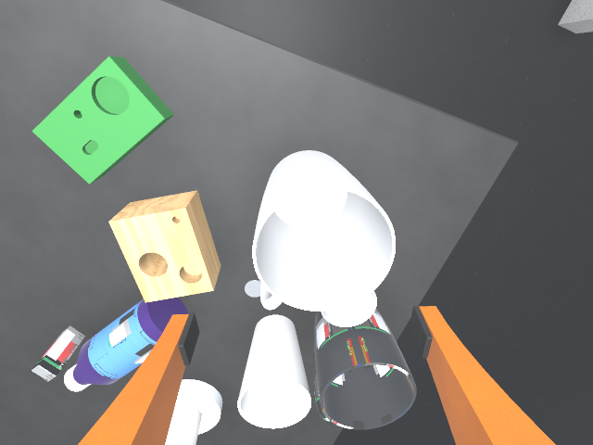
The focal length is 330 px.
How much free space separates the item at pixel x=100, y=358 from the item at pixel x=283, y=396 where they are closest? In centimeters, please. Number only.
7.3
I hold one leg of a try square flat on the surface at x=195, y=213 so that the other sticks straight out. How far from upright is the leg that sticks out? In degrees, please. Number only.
90
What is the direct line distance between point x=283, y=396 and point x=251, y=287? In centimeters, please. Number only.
12.4
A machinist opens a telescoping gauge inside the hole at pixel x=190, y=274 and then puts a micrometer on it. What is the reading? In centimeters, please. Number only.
2.2
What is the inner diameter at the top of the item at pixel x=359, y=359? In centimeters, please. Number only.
8.7
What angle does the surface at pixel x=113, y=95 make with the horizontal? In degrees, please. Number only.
0
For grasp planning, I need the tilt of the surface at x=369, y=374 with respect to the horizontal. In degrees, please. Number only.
87
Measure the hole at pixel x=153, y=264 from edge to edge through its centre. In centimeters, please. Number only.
2.7
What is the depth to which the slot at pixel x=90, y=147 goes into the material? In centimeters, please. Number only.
0.5
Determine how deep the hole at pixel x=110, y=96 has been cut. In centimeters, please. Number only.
0.6
